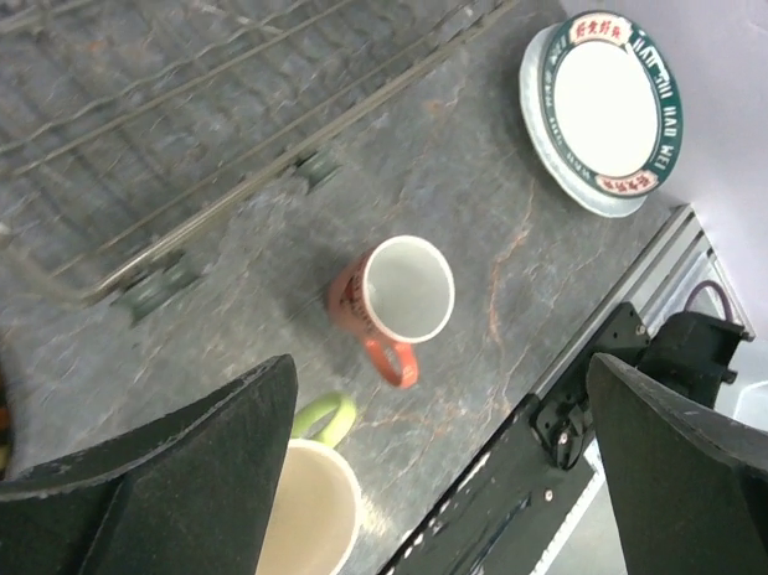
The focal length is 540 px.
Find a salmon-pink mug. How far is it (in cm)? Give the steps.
Location: (391, 294)
Edges: (360, 257), (432, 337)
Size in pixels = sqrt((432 - 360)^2 + (337 - 257)^2) = 108 px
Real size: about 7.0 cm
Depth = focal length * real size / size in pixels = 540 * 7.0 / 108 = 35.0 cm
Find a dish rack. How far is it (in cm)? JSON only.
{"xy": [117, 112], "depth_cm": 33.8}
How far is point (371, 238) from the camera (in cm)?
43.5
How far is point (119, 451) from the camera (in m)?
0.082
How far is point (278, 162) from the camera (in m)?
0.362
